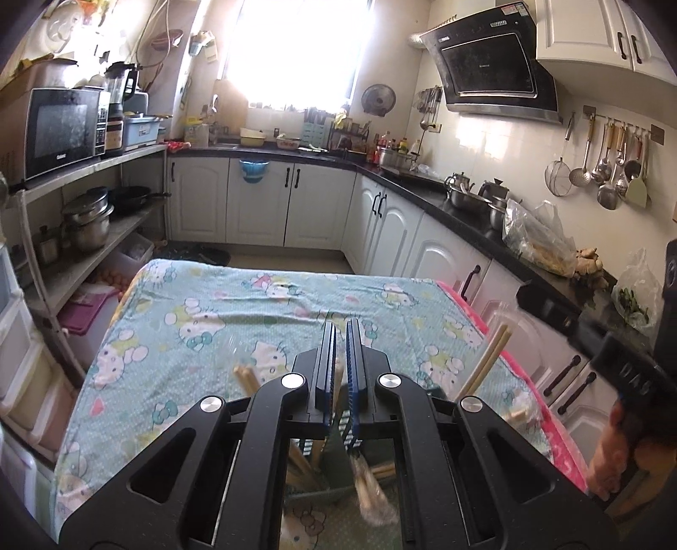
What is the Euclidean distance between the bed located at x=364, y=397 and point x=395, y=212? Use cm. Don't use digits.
not in this picture
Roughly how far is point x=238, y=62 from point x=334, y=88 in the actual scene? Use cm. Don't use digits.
eighty-seven centimetres
